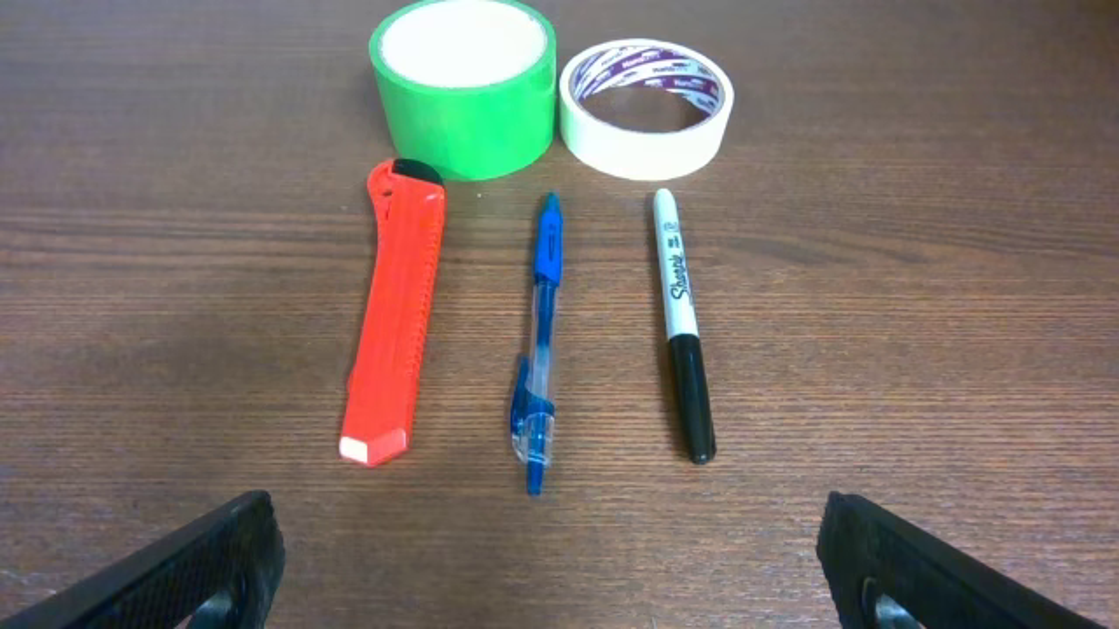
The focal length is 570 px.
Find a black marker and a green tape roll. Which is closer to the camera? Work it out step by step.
Black marker: at (686, 352), depth ≈ 21.9 cm
Green tape roll: at (460, 53), depth ≈ 31.3 cm
Comparison: 21.9 < 31.3
Closer: black marker
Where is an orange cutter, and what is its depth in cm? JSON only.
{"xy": [406, 184], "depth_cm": 26.2}
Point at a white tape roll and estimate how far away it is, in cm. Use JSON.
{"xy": [639, 156], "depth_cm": 27.8}
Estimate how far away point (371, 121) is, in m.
0.314
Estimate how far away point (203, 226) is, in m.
0.266
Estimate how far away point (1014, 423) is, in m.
0.214
